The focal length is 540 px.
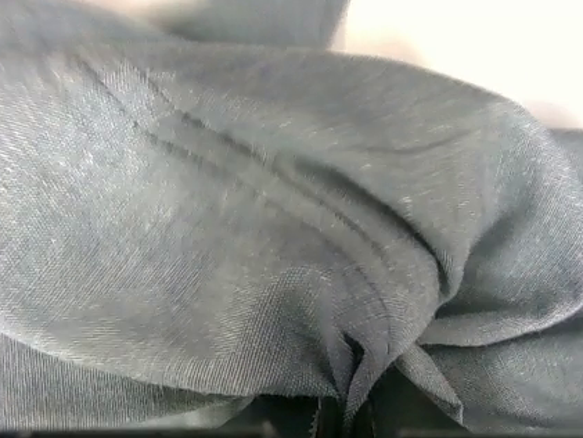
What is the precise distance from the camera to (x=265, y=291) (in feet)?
0.416

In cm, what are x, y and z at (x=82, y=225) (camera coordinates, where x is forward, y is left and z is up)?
(15.0, 5.5, -0.2)

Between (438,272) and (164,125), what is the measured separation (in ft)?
0.269

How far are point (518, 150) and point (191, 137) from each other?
8.5 cm

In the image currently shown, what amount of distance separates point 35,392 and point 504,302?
130 millimetres

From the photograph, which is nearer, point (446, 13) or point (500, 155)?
point (500, 155)

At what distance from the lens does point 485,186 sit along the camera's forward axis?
0.447 ft

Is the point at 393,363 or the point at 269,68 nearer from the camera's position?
the point at 393,363

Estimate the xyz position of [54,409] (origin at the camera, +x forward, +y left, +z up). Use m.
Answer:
(0.146, 0.062, -0.050)

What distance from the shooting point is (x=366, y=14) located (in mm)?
221

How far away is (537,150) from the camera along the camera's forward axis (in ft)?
0.434

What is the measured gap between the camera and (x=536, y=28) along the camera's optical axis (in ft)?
0.685

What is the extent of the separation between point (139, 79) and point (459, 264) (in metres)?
0.097

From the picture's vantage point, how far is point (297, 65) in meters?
0.149

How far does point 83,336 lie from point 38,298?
1.6 centimetres

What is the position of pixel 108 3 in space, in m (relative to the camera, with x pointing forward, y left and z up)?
(0.240, 0.074, 0.088)

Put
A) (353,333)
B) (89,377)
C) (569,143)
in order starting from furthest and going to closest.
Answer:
(569,143) → (89,377) → (353,333)

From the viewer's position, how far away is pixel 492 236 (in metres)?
0.140

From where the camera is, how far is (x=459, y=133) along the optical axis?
5.36 inches

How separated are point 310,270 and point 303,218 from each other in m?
0.015

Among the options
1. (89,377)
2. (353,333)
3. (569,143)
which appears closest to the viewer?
(353,333)

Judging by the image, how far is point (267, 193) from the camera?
14.2 cm

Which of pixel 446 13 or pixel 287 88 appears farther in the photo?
pixel 446 13
